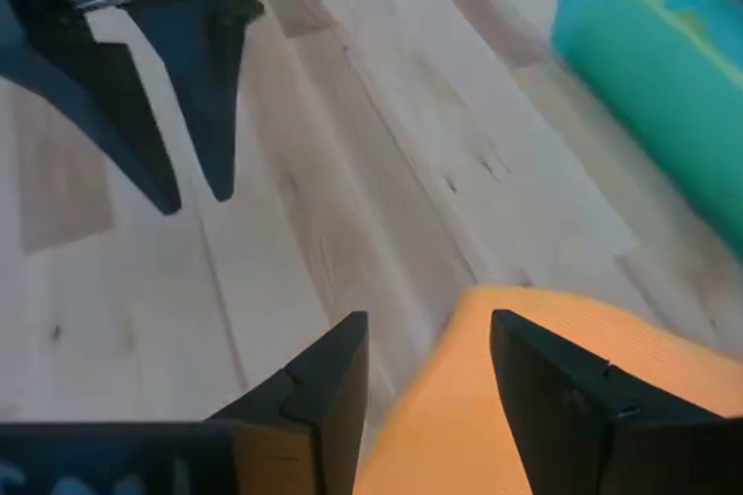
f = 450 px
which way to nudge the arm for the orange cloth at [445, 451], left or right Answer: Right.
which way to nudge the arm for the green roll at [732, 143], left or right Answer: Right.
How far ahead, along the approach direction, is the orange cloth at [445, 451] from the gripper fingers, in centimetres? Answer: 5.3 cm.
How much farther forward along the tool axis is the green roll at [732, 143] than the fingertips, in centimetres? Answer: 14.0 cm.
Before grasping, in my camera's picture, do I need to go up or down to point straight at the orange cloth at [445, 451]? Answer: Down.
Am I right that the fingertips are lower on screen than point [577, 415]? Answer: No.
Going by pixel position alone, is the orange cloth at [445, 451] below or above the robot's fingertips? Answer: Below.
